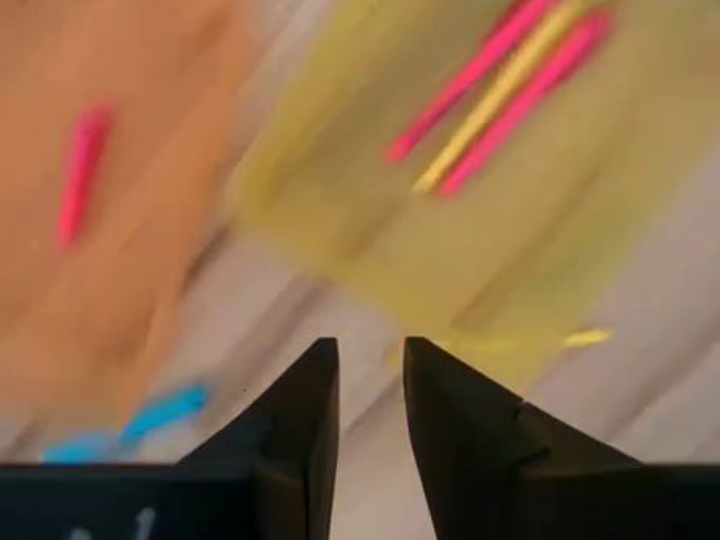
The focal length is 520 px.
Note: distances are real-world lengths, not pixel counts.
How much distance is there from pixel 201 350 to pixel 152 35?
0.19m

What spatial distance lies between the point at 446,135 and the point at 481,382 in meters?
0.25

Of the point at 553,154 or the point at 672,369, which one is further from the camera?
the point at 672,369

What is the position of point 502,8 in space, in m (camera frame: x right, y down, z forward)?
(0.081, -0.150, 0.302)

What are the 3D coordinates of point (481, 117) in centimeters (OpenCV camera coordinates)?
(7.1, -9.0, 30.9)

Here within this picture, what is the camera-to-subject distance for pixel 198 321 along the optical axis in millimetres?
326

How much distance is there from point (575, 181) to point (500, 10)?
0.11 metres

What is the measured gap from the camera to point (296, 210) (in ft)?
1.04

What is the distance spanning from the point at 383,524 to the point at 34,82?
363 mm

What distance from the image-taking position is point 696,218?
0.33m

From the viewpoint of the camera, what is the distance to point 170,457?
1.119 ft

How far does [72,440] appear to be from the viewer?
33.3 cm

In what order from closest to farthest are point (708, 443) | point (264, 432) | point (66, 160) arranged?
point (264, 432), point (66, 160), point (708, 443)

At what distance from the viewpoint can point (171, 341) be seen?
1.070 ft

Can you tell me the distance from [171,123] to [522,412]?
288mm

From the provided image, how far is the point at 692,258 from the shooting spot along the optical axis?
0.34 m

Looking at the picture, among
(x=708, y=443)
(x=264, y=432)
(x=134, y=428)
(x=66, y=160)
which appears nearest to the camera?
(x=264, y=432)

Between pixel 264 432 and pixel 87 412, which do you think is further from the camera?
pixel 87 412

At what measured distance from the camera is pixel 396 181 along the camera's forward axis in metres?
0.32

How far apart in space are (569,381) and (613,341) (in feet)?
0.12

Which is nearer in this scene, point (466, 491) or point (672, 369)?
point (466, 491)

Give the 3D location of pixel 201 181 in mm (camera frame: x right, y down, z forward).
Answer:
(-97, -54, 310)

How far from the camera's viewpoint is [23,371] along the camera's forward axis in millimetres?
323
